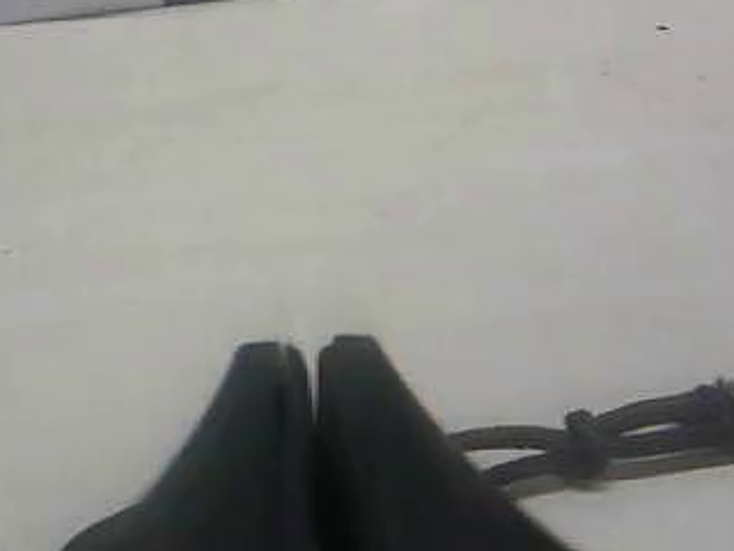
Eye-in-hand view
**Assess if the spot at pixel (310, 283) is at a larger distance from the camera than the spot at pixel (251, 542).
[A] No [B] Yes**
B

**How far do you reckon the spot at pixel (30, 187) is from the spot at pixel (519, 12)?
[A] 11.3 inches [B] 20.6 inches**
A

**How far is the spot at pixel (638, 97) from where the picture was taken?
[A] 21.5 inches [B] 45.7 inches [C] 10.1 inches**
A

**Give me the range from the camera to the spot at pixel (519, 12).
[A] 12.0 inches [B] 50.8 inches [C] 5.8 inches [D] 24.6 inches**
D

